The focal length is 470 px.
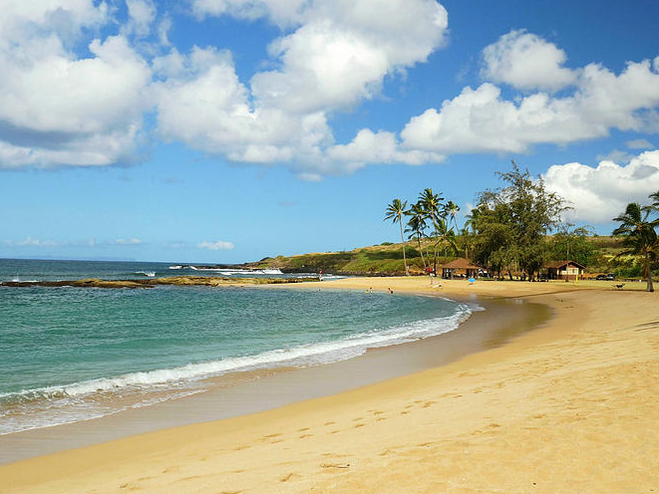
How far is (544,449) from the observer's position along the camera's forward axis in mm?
4757

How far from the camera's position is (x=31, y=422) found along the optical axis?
875 centimetres

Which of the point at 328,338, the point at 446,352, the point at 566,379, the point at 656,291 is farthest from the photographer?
the point at 656,291

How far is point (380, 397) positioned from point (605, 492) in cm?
569

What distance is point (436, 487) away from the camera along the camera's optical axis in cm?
407

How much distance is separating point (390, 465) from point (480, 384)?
16.0 feet

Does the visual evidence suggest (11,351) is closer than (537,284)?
Yes

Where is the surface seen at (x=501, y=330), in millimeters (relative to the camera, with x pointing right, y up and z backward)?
(7441, -3585, -19489)

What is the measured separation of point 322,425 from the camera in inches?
287

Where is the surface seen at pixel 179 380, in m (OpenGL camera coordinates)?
(-3.65, -3.31, -11.93)

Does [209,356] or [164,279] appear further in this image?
[164,279]

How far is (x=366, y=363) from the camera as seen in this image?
1354cm

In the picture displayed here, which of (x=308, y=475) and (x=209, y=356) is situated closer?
(x=308, y=475)

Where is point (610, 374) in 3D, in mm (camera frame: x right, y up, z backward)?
(5134, -2341, -8075)

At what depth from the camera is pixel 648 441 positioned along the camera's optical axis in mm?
4695

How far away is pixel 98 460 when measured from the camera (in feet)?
22.0

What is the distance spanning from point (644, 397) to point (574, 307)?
24.4 m

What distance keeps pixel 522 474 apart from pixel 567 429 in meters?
1.54

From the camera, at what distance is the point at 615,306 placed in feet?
84.7

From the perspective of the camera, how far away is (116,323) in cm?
2388

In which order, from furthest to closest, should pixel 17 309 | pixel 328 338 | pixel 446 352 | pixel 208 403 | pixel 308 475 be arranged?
pixel 17 309
pixel 328 338
pixel 446 352
pixel 208 403
pixel 308 475

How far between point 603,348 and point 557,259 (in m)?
61.6

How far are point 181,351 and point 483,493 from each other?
13.9 meters
